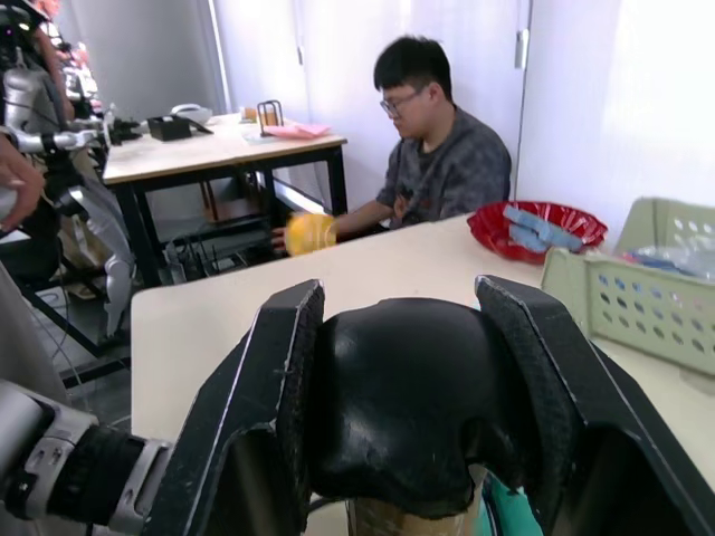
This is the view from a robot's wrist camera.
From the lens, the black handle near (397, 390) is about 0.07 metres away.
The depth at the surface at (601, 329) is 0.52 metres.
The depth at the surface at (652, 343) is 0.48 metres.
The vector from the black handle near (397, 390) to the surface at (373, 203) has a length of 1.45 metres.
